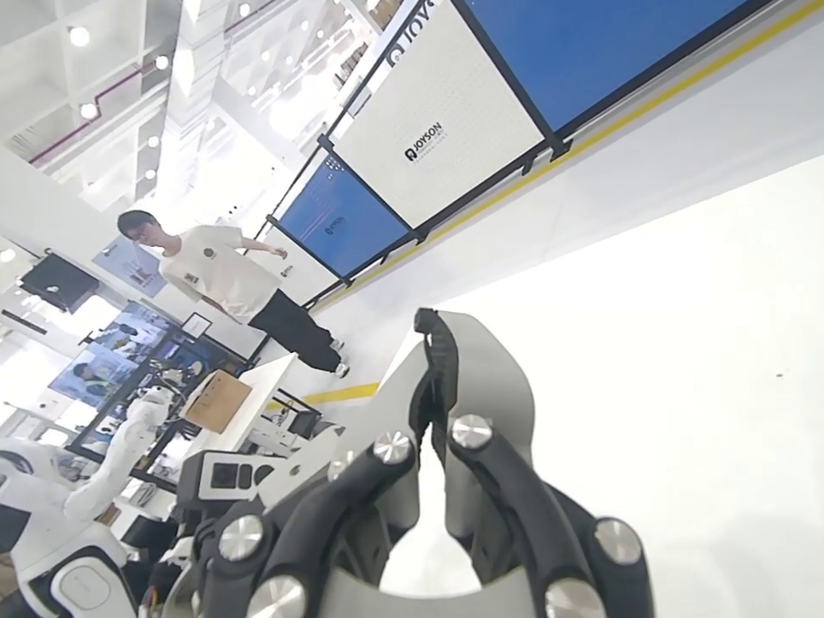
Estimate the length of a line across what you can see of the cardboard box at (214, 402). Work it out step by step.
Physical span ≈ 24.3 cm
Endpoints: (199, 426), (232, 376)
Span in the image = √((232 − 199)² + (426 − 376)²) = 60 px
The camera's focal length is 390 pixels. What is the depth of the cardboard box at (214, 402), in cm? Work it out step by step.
Depth = focal length × physical span / span in the image = 390 × 24.3 / 60 = 157.9 cm
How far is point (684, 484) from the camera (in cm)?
26.0
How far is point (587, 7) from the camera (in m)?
1.807
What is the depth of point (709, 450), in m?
0.261
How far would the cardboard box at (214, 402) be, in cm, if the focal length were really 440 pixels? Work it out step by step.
Depth = focal length × physical span / span in the image = 440 × 24.3 / 60 = 178.2 cm
